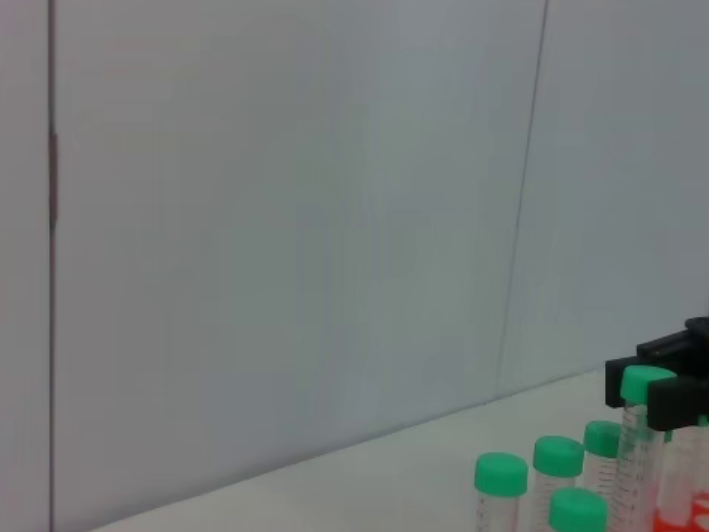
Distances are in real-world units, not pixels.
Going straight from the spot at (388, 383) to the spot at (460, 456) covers 73 millimeters.
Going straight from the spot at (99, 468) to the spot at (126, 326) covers 83 millimeters.
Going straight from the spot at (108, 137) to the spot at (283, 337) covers 175 millimeters.
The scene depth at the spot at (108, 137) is 475 millimeters.
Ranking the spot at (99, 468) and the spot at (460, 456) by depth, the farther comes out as the spot at (460, 456).
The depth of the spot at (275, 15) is 525 millimeters.
